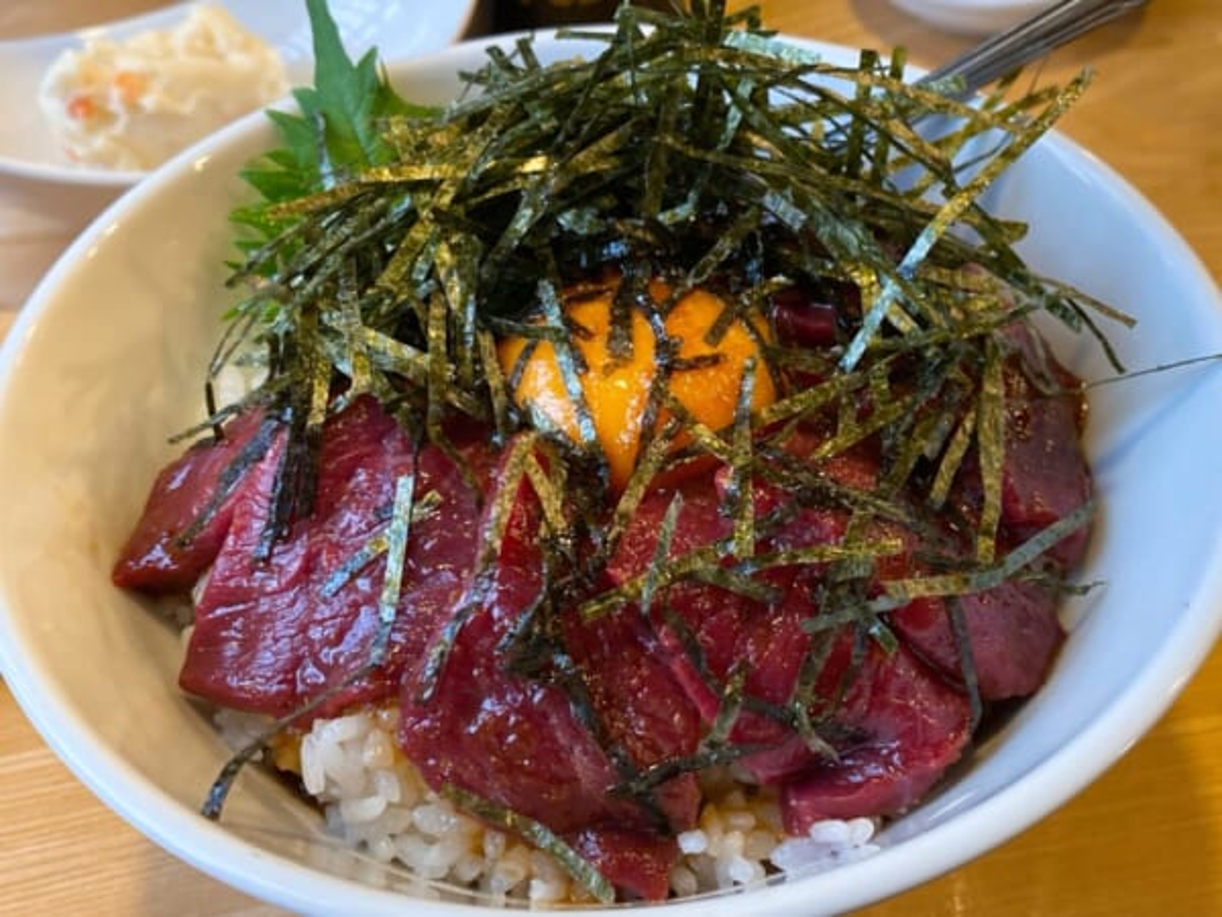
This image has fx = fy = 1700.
For a two-finger grasp, how wide is the marinated meat slice near (546, 706)?
=> My estimate is 4.3 centimeters.
Hey, how wide's the raw egg yolk?
=> Around 3.7 centimeters across.
Before I go further, how long is the pile of meat slices?
=> Approximately 13.2 centimeters.
I'd like the distance from the camera to the raw egg yolk.
=> Somewhere near 25.3 centimeters.
Checking: how far is the marinated meat slice near (546, 706) from the dried seaweed strip near (990, 449)?
=> About 7.4 centimeters.
Could you tell me how far apart the pile of meat slices near (612, 651) and the raw egg yolk near (638, 371) really are?
=> Somewhere around 4.3 centimeters.
